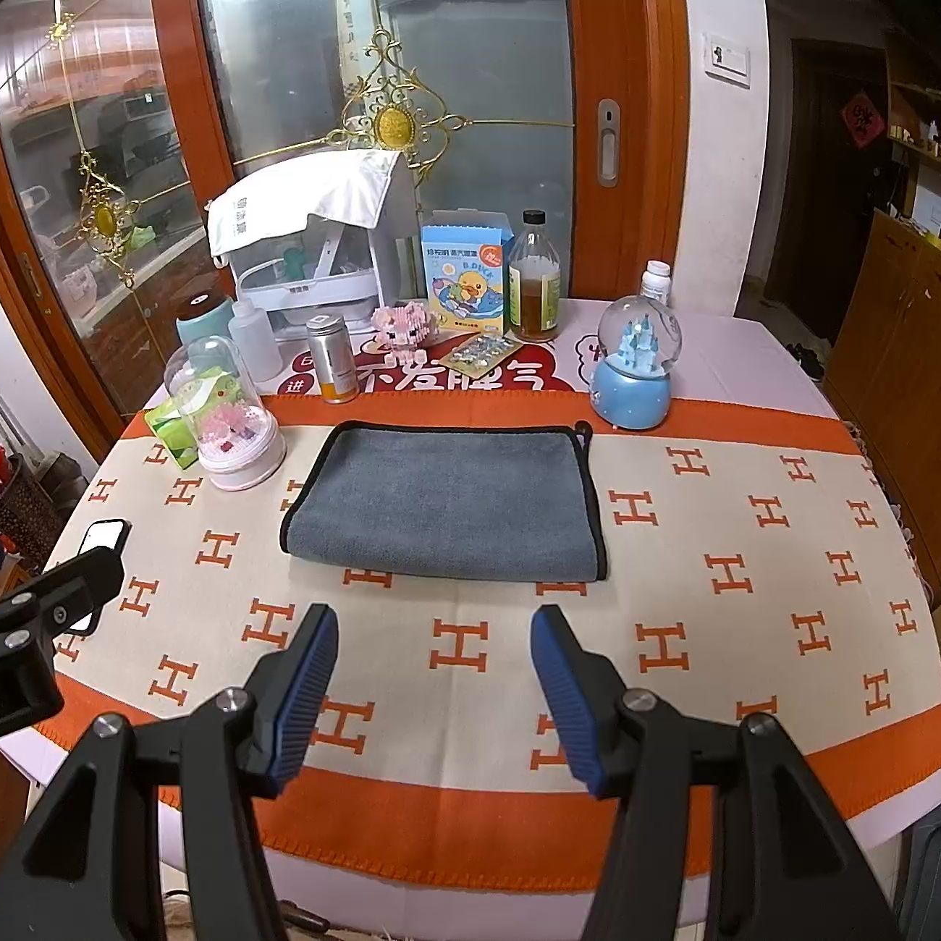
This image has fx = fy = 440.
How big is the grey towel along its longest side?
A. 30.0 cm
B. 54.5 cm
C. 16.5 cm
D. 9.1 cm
A.
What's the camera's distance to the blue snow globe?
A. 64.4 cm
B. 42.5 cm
B.
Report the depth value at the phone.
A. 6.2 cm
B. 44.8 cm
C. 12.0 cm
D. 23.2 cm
B.
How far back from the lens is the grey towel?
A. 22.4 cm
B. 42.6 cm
B.
